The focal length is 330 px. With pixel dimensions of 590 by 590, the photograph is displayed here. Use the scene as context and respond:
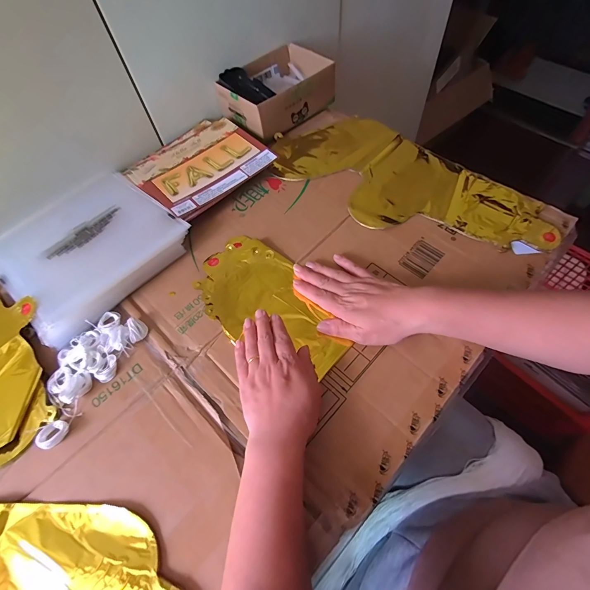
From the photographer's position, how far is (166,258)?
1.540ft

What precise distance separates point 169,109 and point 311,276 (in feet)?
1.338

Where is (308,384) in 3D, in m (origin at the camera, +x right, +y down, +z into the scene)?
(0.014, 0.093, 0.341)

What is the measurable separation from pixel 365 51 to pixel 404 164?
1.436 metres

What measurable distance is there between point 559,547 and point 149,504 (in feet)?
1.112

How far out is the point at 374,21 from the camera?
1456 mm

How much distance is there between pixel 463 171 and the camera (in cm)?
52.1

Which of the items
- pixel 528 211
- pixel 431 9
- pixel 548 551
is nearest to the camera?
pixel 548 551

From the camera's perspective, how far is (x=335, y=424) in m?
0.354

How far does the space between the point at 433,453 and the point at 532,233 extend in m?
0.334

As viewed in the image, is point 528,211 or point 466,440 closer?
point 466,440

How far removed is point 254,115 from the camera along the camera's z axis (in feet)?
1.830

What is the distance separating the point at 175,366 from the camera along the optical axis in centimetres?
39.7

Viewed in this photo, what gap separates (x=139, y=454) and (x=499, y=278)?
0.483 m

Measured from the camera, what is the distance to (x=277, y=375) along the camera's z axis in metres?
0.342

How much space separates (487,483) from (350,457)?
19.7cm

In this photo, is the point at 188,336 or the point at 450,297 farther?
the point at 188,336

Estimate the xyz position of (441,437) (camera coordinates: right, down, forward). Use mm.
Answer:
(199, 194, 447)

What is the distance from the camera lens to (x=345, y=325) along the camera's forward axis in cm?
38.5

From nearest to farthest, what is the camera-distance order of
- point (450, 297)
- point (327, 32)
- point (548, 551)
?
point (548, 551) → point (450, 297) → point (327, 32)

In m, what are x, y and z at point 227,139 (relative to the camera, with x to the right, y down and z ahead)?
(-0.119, -0.273, 0.576)

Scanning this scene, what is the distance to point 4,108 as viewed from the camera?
21.80 inches

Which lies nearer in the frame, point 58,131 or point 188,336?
point 188,336
